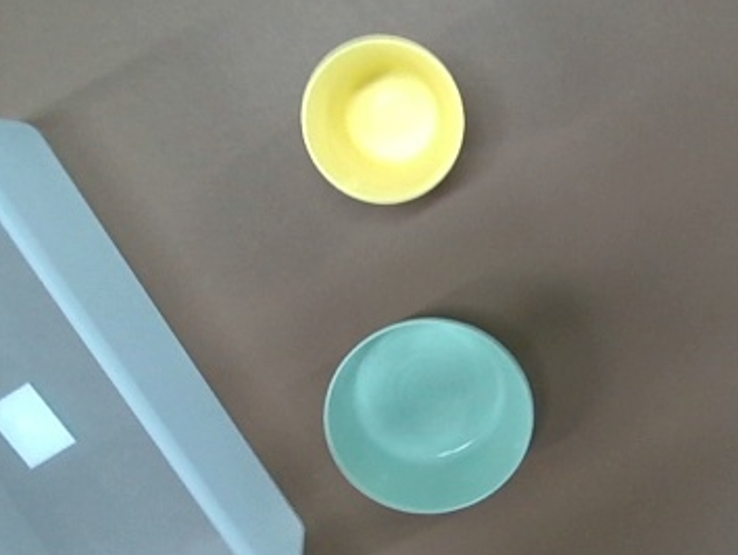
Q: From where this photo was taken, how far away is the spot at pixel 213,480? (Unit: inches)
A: The distance from the camera to the spot at pixel 213,480 is 16.9 inches.
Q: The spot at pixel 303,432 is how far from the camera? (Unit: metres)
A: The spot at pixel 303,432 appears at a camera distance of 0.513 metres.
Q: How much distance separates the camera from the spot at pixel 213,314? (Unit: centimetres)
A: The spot at pixel 213,314 is at a depth of 49.9 centimetres.
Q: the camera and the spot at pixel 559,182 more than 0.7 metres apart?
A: nope
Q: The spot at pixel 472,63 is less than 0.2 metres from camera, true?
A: nope
